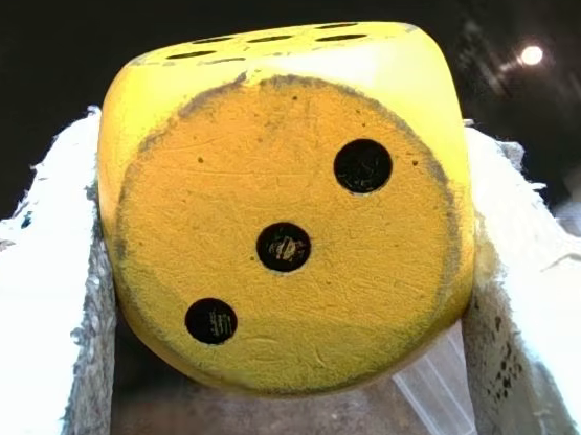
<question>How far away from the viewer does the spot at (376, 419) sit? (in cm)</question>
<answer>80 centimeters</answer>
<question>In this photo, does the spot at (260, 421) lie less than 160 centimeters from the point the shot was taken from?</question>
<answer>yes</answer>
<question>Next, the distance between the spot at (260, 421) and the spot at (376, 419). (in cm)</question>
<answer>13 centimeters</answer>
<question>Can you tell how far the spot at (428, 409) is from the camera? (in cm)</question>
<answer>80 centimeters</answer>
<question>Checking: how far is the spot at (443, 407) from my camera right now? (in cm)</question>
<answer>80 centimeters</answer>
